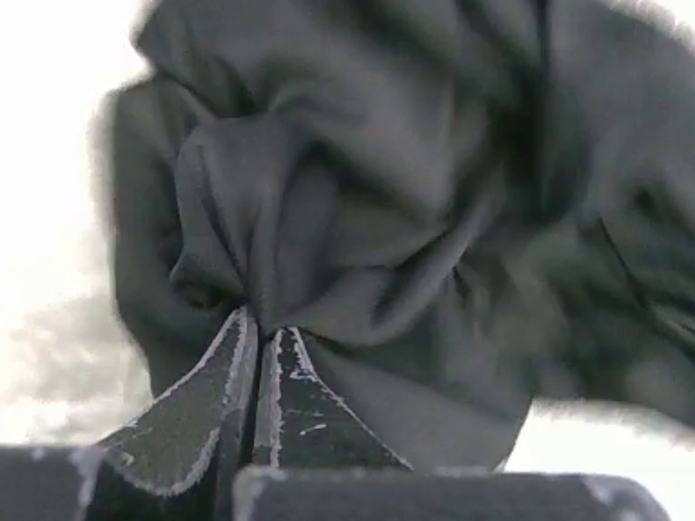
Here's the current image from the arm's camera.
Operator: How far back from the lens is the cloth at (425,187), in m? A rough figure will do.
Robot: 0.24m
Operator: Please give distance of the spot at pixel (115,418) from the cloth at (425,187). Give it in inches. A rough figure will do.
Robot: 5in
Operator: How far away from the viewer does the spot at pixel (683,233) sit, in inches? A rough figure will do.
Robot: 10in
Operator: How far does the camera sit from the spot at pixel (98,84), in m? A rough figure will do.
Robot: 0.22m
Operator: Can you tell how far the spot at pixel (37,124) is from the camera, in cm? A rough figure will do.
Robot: 21cm
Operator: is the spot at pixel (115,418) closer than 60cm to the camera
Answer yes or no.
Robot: Yes
